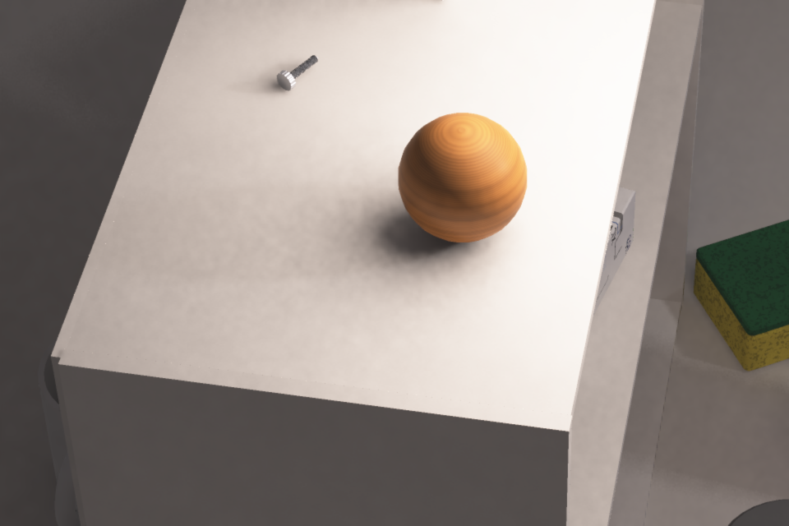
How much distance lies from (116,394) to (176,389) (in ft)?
0.071

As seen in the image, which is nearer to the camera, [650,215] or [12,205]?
[650,215]

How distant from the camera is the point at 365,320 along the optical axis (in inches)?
34.84

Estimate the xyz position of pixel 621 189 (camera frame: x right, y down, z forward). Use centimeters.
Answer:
(9.8, -3.2, 117.4)

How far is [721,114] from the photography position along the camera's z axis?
156.5 cm

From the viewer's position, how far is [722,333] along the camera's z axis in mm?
1442

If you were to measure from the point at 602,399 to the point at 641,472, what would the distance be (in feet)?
0.814

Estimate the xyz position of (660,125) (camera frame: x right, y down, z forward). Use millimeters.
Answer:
(122, -63, 1248)

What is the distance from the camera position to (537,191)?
36.40 inches

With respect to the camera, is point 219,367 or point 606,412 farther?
point 606,412

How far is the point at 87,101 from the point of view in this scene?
5.210 feet

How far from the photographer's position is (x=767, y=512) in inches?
48.27

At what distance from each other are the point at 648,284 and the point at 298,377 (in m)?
0.341

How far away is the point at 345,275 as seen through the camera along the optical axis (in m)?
0.899

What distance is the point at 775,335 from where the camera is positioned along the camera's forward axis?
4.636 feet

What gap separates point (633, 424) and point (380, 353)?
540 millimetres
